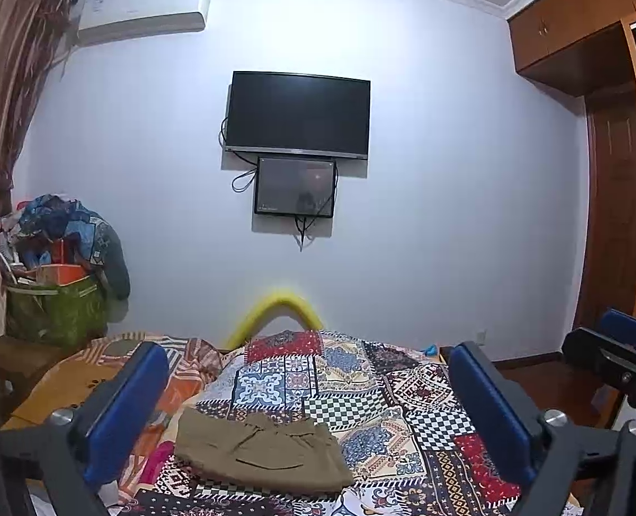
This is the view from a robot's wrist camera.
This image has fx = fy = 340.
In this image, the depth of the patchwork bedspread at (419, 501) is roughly 0.45 metres.
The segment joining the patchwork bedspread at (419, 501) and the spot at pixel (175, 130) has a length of 1.83 metres.
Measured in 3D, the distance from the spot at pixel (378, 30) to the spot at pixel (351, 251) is 1.29 metres.
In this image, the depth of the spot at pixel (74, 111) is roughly 1.49 metres.
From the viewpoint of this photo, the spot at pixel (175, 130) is 1.59 metres away.
